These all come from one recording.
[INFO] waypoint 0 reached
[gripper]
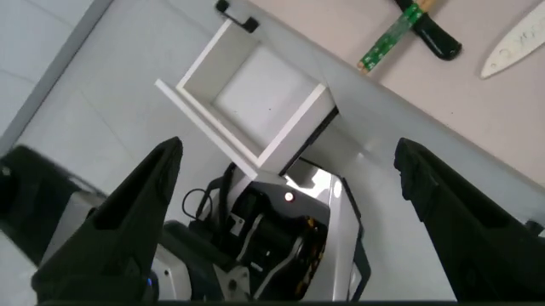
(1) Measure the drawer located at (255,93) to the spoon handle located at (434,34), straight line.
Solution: roughly 1.9 feet
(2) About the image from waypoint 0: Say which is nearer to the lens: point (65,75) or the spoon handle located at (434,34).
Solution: the spoon handle located at (434,34)
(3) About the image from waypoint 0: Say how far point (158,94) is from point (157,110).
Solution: roughly 0.3 feet
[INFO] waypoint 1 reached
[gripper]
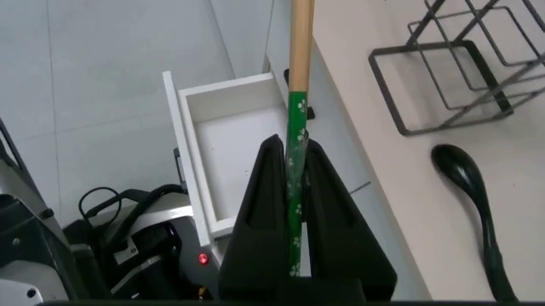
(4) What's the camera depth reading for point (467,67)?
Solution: roughly 1.2 feet
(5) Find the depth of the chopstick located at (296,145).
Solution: roughly 0.4 feet
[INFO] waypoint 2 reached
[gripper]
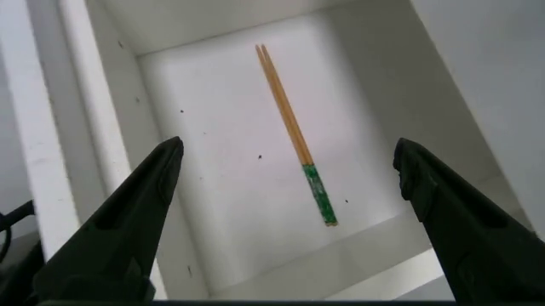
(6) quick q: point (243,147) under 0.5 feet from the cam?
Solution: no
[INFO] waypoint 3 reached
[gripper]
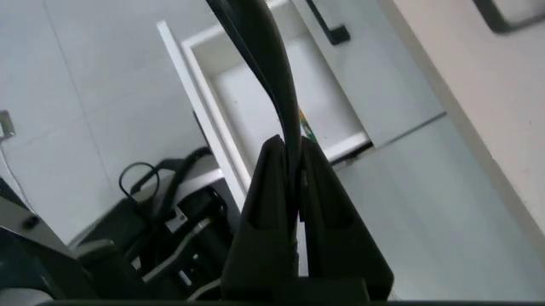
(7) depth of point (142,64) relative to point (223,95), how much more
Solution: roughly 1.5 feet
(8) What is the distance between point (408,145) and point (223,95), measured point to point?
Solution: roughly 1.5 feet
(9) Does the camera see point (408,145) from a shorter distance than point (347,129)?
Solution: yes
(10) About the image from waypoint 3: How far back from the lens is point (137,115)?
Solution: roughly 3.6 feet
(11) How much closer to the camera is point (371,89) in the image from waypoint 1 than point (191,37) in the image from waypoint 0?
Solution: 3.1 feet
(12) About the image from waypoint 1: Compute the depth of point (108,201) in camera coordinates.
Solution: roughly 2.7 feet
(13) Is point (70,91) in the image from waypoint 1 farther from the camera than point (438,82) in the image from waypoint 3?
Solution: yes
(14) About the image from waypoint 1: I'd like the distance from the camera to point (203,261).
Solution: roughly 2.5 feet
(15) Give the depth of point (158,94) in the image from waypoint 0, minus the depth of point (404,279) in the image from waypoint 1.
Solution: 3.6 feet
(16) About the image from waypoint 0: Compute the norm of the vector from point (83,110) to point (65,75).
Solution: roughly 0.9 feet
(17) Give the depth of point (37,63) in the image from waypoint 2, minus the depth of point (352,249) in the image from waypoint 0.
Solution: -2.1 feet
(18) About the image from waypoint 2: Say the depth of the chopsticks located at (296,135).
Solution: roughly 1.1 feet
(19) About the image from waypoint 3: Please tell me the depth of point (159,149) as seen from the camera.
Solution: roughly 3.5 feet
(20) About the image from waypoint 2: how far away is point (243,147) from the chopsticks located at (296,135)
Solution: roughly 0.2 feet
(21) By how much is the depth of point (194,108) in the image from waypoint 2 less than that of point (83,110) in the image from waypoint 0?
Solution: 4.4 feet
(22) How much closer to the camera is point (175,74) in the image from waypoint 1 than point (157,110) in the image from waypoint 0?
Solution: 0.7 feet
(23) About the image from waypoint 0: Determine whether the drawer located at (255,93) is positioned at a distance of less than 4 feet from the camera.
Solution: yes
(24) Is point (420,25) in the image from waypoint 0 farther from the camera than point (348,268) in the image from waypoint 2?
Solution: yes
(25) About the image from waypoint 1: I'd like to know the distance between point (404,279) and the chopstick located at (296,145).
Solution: roughly 1.0 feet
